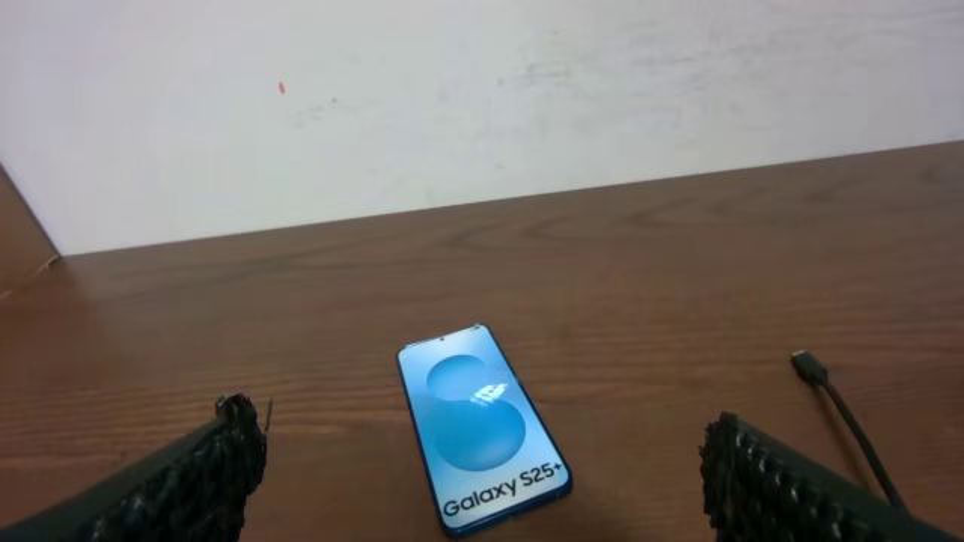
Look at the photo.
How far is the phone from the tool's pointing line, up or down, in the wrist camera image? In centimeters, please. 14.6 centimetres down.
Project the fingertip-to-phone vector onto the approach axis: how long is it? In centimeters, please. 12.6 centimetres.
